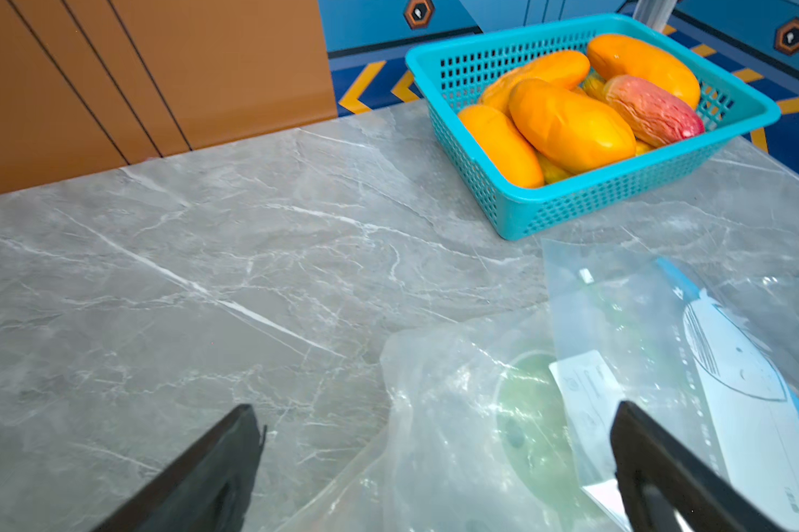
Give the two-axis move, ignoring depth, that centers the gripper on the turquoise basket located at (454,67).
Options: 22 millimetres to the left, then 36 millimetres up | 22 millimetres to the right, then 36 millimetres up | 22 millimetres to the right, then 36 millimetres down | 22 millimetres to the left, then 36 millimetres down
22 millimetres to the right, then 36 millimetres up

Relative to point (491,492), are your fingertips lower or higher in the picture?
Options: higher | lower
higher

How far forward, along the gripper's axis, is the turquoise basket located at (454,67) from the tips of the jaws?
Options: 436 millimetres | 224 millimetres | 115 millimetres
436 millimetres

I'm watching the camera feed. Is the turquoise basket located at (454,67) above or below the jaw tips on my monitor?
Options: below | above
above

